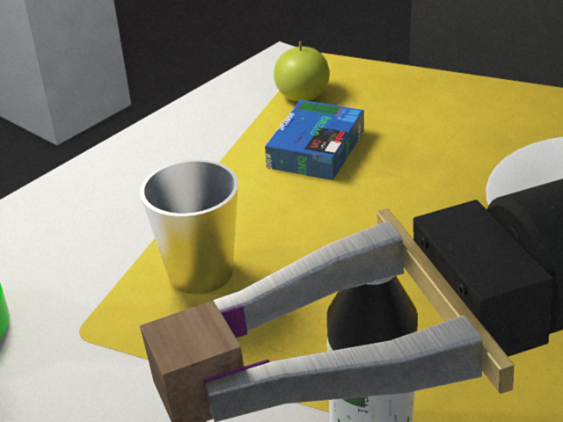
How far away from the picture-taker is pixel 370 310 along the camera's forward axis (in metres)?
0.571

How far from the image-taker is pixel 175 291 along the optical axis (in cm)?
80.6

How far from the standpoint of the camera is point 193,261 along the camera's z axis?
773 mm

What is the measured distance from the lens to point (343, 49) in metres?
2.551

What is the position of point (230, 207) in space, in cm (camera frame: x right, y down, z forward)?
(-4.1, -0.3, 75.7)

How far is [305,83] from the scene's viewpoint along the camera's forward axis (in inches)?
40.04

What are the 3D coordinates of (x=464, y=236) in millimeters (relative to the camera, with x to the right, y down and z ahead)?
(75, 11, 392)

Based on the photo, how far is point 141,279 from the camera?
0.821 m

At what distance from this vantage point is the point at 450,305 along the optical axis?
1.229 feet

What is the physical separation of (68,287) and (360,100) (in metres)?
0.401

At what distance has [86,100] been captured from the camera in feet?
7.380

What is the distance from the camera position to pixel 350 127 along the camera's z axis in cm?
95.2

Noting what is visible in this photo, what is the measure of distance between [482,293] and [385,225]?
6.6 cm

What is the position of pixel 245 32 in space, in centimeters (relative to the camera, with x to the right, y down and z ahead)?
(-10.0, -50.2, 267.0)

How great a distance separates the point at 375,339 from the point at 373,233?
177 mm

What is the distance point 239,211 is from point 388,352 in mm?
549
